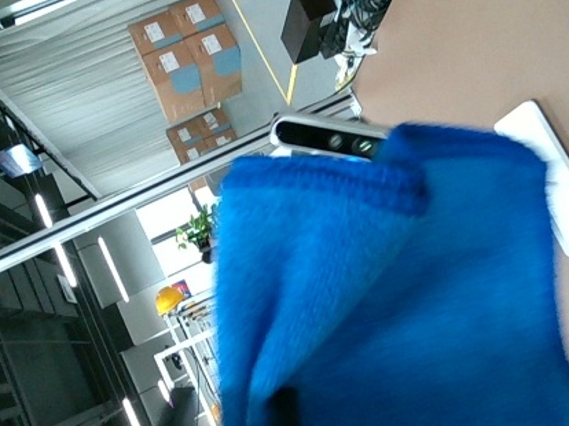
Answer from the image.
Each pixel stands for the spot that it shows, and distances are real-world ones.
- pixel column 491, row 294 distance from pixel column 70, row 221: 1.239 m.
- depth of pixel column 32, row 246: 1.237 m.
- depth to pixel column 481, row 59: 0.847 m.
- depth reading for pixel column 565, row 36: 0.676 m.
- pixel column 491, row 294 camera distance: 0.160 m.
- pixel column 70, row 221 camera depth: 1.257 m.
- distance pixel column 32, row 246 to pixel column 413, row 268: 1.255 m.
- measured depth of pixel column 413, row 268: 0.158 m.
